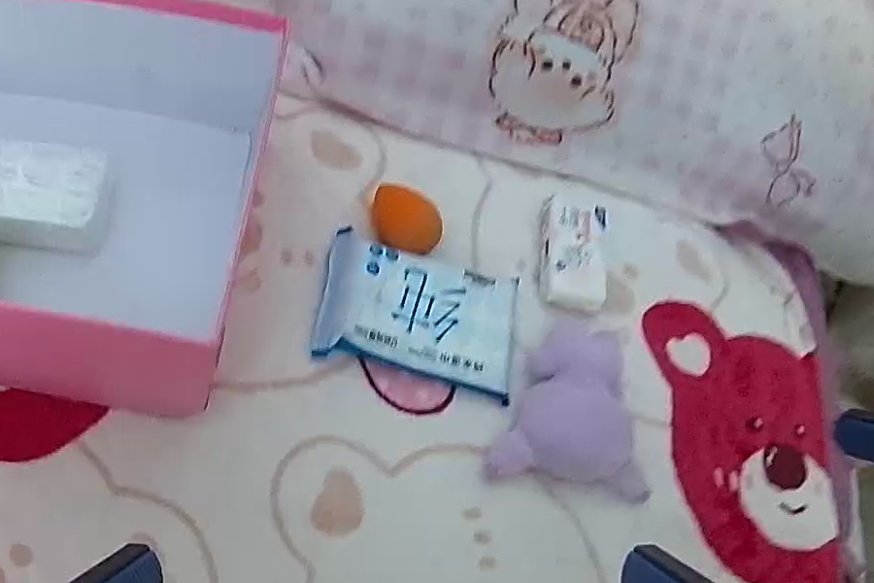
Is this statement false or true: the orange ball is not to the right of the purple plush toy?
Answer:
True.
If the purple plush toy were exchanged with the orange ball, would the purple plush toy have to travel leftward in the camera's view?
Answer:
Yes.
